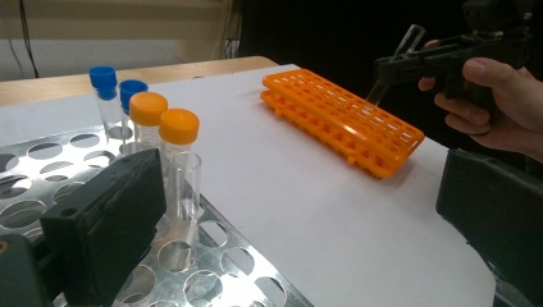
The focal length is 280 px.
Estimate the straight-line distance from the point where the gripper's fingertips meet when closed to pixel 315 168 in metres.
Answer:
0.26

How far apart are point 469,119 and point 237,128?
0.28 meters

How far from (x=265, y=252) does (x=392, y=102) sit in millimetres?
1039

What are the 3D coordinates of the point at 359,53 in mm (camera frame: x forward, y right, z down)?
(1160, 368, -422)

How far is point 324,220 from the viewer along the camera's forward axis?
0.30 meters

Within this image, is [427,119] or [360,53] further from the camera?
[360,53]

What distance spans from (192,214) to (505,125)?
341mm

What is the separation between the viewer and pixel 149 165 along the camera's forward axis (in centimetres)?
8.1

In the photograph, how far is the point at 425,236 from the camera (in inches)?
12.46

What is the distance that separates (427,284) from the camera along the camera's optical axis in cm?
26.5

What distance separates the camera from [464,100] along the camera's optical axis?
1.003ft

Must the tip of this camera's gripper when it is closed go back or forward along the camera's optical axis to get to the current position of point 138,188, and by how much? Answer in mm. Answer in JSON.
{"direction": "back", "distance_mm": 36}

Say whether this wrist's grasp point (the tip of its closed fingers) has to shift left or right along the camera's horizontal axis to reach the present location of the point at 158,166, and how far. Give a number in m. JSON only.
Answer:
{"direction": "left", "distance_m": 0.045}

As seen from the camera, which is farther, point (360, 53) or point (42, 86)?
point (360, 53)

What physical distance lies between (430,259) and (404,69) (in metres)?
0.20

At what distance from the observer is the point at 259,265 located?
15.6cm

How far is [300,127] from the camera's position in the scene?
43.4 cm

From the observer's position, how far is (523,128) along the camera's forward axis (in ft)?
0.97

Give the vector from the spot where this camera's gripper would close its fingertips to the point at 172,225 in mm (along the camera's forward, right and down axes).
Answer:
(50, -67, 40)

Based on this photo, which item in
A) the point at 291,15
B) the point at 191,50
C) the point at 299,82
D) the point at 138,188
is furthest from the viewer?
the point at 191,50

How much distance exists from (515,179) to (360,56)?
1208 mm

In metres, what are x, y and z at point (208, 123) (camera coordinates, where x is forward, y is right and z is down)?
(0.389, -0.088, -0.042)

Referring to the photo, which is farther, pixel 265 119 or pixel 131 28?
pixel 131 28

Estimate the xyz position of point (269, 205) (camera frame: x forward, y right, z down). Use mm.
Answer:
(296, -2, 55)

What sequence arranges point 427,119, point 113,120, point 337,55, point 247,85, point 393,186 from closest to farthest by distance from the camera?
1. point 113,120
2. point 393,186
3. point 247,85
4. point 427,119
5. point 337,55

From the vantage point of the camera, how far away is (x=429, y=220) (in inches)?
13.36

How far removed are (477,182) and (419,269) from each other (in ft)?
0.80
